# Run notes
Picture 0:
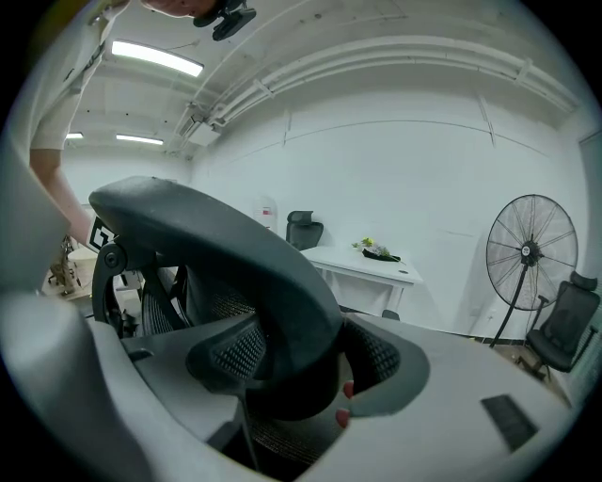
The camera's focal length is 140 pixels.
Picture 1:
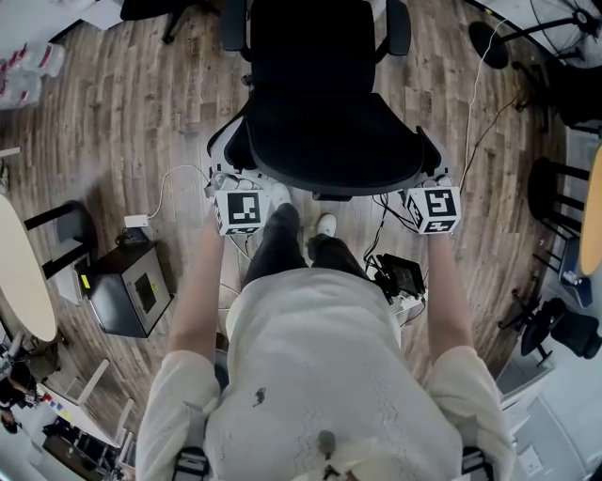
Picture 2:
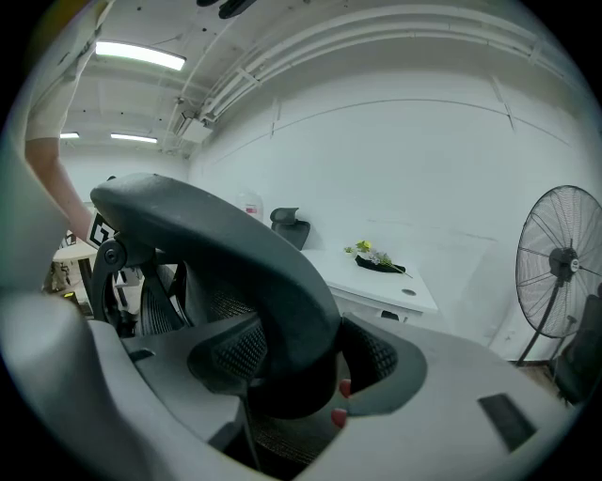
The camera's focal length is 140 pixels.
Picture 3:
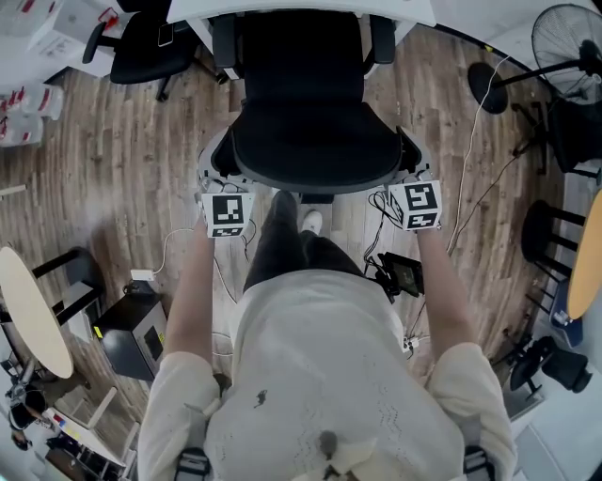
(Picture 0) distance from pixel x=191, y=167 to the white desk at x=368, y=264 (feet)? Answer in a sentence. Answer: The white desk at x=368, y=264 lies at a distance from pixel x=191, y=167 of about 20.8 feet.
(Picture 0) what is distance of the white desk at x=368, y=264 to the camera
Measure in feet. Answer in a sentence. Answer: The range from the camera to the white desk at x=368, y=264 is 3.4 feet.
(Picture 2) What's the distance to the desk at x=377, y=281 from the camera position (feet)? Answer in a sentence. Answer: Looking through the camera, the desk at x=377, y=281 is about 2.3 feet away.
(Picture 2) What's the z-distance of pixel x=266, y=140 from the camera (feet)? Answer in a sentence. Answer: Seen from the camera, pixel x=266, y=140 lies at a depth of 5.7 feet.
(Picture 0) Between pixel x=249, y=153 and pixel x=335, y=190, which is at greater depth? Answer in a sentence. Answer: Seen from the camera, of pixel x=249, y=153 and pixel x=335, y=190 the further one is pixel x=249, y=153.
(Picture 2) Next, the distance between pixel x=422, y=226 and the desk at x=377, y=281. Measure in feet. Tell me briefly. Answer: Straight-line distance, pixel x=422, y=226 to the desk at x=377, y=281: 2.1 feet.
